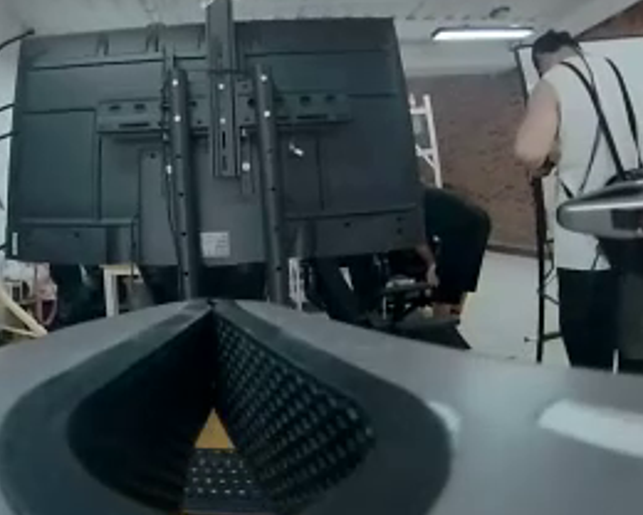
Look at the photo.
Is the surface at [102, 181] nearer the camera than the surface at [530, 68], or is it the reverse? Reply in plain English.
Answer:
The surface at [102, 181] is closer.
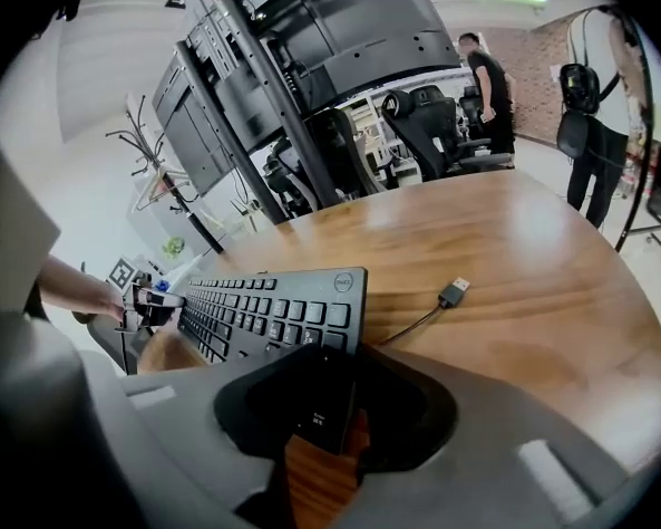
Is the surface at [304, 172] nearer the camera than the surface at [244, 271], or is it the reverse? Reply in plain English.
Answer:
The surface at [244, 271] is closer.
